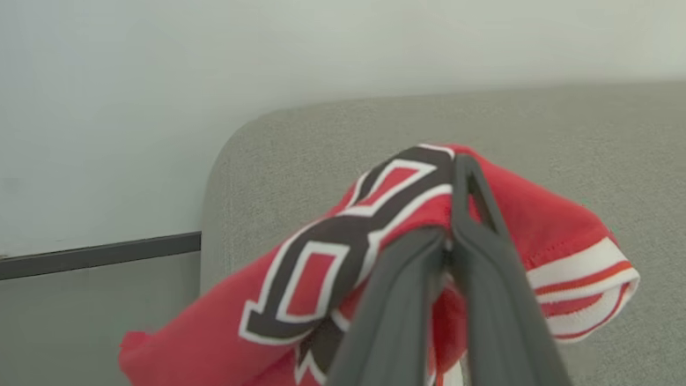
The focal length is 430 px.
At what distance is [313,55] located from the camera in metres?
0.540

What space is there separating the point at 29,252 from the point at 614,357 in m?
0.774

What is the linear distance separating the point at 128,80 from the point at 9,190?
0.823 ft

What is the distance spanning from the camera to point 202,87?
0.559m

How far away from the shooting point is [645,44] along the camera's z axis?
0.603 m

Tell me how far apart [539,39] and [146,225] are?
0.656 meters

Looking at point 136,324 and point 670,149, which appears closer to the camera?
point 670,149

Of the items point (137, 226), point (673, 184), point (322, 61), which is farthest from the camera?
point (137, 226)

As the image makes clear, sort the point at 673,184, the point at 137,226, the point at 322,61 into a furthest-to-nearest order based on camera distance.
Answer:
the point at 137,226
the point at 322,61
the point at 673,184

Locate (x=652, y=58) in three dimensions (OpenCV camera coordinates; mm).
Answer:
(510, -221, 625)

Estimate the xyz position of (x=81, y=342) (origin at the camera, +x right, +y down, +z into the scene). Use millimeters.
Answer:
(-330, 189, 635)

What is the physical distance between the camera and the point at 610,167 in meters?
0.400

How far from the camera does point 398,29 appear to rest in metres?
0.524

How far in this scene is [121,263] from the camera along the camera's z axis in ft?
2.316

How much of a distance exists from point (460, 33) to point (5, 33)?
0.491 m

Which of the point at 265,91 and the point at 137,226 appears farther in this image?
the point at 137,226

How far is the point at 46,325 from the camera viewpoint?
2.118 ft

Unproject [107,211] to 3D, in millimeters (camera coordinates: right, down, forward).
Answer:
(-341, 25, 715)

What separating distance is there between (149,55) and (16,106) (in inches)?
6.40

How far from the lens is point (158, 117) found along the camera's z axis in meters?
0.587

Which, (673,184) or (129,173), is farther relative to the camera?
(129,173)

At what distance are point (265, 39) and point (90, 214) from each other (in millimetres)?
399

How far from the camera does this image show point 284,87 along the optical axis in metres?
0.571
